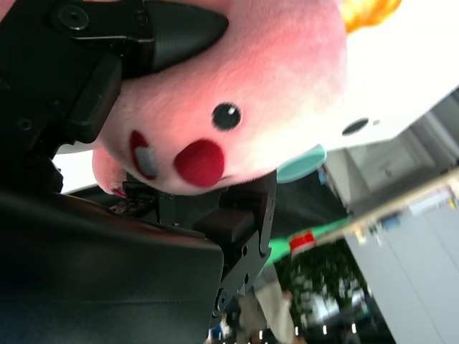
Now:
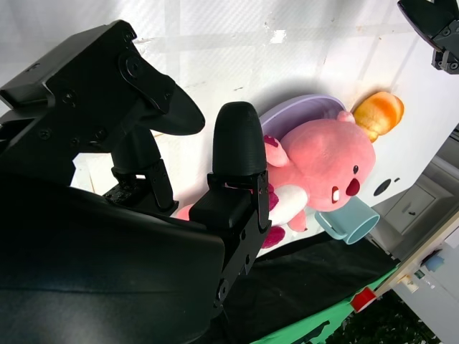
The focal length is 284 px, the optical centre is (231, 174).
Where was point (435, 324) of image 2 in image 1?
[369, 273]
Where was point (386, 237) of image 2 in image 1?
[353, 189]
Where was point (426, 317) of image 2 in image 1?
[363, 266]
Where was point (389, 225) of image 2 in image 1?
[361, 178]
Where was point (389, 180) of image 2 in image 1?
[366, 120]
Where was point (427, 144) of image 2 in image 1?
[430, 85]
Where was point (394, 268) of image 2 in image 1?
[344, 218]
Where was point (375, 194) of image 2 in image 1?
[344, 133]
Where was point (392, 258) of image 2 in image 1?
[347, 209]
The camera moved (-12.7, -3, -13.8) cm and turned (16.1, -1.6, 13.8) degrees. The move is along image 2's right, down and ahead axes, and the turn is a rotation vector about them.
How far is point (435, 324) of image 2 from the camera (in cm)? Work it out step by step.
In image 1: (369, 273)
Lens distortion: small
Without the rotation = (369, 273) rotated by (-16.1, 1.6, -13.8) degrees = (432, 331)
Parallax in y = 331 - 324 = 7 px, too small to triangulate
Depth by eye ~ 218.3 cm
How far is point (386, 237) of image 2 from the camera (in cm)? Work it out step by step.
In image 1: (353, 189)
Lens distortion: small
Without the rotation = (353, 189) rotated by (-16.1, 1.6, -13.8) degrees = (378, 239)
Parallax in x = 378 - 386 = -8 px, too small to triangulate
Depth by eye ~ 205.0 cm
